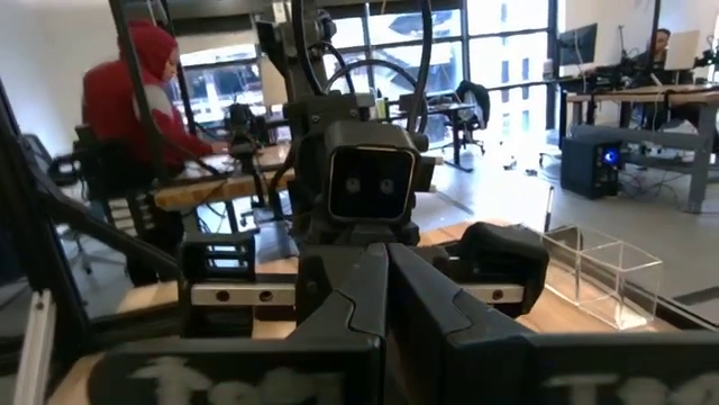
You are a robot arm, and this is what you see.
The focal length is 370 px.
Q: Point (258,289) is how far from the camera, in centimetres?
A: 17.2 centimetres
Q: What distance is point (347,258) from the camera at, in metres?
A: 0.161 metres
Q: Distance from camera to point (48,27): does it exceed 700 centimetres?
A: no
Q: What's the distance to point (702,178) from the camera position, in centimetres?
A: 250.8 centimetres
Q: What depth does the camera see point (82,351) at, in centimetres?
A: 48.9 centimetres
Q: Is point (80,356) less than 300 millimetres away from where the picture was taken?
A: no
